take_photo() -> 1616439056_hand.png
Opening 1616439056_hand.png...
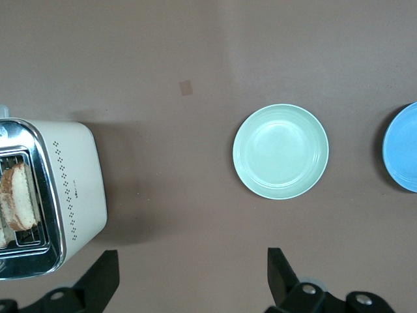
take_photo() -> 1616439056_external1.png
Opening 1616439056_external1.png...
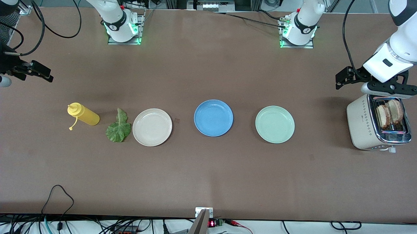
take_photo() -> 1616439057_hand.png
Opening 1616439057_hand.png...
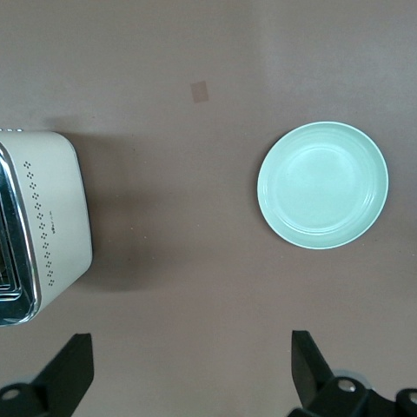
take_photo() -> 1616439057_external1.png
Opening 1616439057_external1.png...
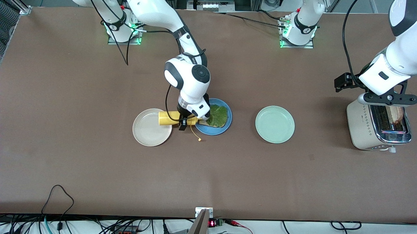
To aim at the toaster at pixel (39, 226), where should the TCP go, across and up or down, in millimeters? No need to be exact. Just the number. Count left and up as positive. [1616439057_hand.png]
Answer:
[214, 21]
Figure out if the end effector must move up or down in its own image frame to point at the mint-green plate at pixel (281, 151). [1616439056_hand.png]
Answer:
up
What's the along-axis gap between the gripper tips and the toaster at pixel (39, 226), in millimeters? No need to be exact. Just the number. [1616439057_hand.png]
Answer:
264
